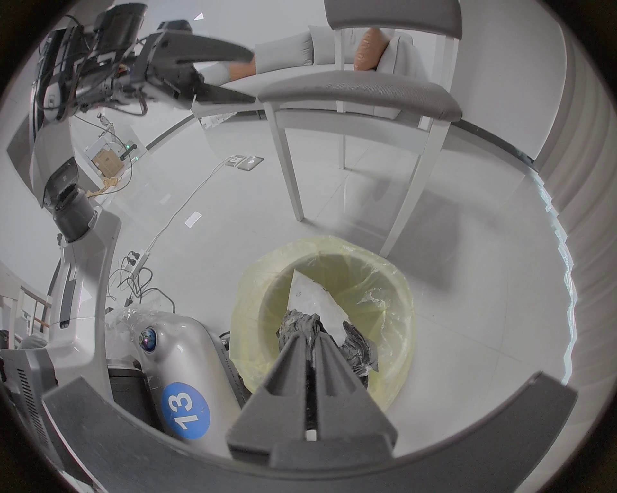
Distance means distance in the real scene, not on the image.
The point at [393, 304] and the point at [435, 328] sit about 319 mm from each other.
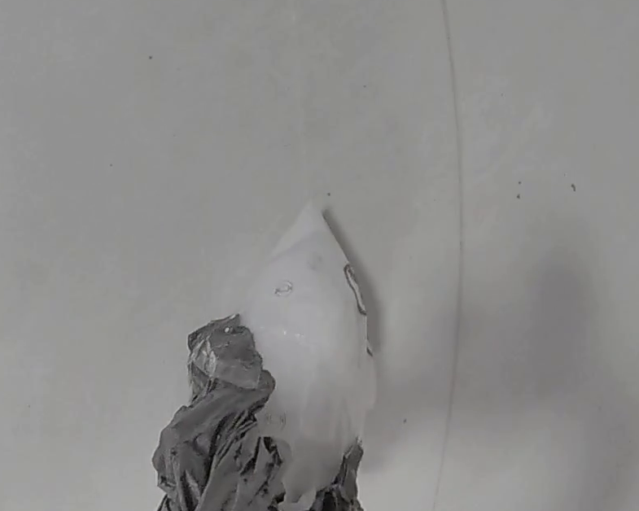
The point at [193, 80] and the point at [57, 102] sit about 72 mm from each other.
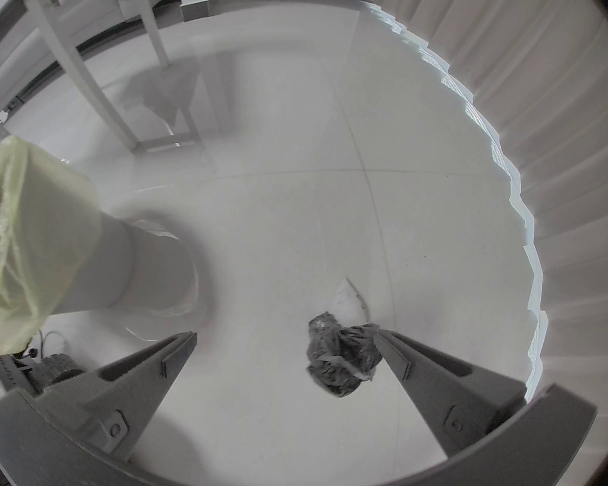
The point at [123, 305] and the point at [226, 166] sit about 333 mm from each other.
